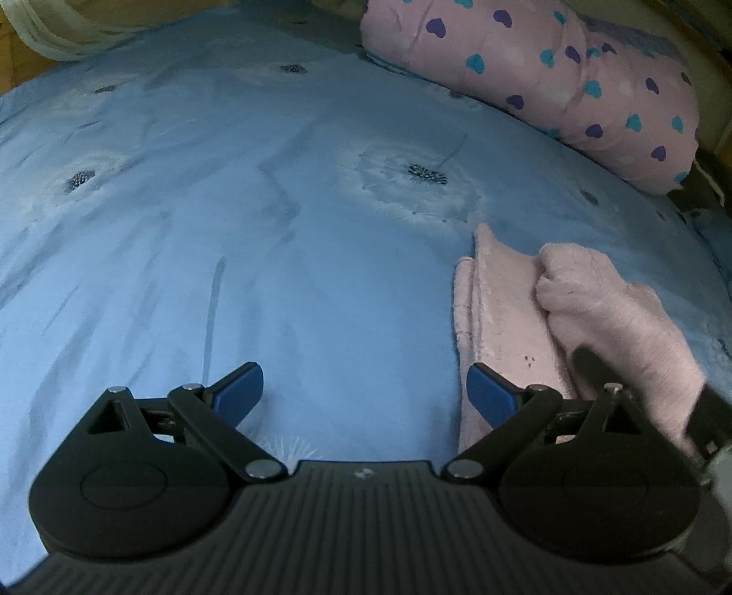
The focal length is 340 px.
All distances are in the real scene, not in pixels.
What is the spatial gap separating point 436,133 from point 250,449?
19.55 inches

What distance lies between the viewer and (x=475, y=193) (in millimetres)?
368

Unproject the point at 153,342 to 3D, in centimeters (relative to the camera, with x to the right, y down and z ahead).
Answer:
(-13.1, 3.3, 17.9)

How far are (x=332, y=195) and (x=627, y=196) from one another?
0.693 m

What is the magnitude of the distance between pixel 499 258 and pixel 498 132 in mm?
407

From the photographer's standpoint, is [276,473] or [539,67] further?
[539,67]

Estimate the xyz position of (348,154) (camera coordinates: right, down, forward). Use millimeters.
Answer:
(-21, -148, 359)

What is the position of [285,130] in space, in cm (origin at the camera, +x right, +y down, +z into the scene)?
(-9.6, -18.5, 36.7)

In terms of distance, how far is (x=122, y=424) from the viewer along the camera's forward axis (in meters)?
0.076

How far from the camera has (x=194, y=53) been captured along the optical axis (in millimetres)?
518

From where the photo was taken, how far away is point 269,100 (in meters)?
0.421

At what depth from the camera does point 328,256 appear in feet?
0.838

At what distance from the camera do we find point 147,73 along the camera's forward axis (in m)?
0.424

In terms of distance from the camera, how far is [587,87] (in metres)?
0.509

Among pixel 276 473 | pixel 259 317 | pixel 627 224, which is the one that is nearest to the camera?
pixel 276 473

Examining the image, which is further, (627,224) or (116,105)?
(627,224)

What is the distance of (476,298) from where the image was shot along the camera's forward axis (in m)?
0.226

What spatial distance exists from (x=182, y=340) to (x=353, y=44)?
92.8 cm

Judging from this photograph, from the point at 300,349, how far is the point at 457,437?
0.108 m

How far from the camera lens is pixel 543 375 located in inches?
7.49

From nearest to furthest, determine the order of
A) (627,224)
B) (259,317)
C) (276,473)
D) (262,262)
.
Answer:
(276,473), (259,317), (262,262), (627,224)

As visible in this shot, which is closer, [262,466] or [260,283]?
[262,466]

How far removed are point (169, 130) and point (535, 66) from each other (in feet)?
2.165
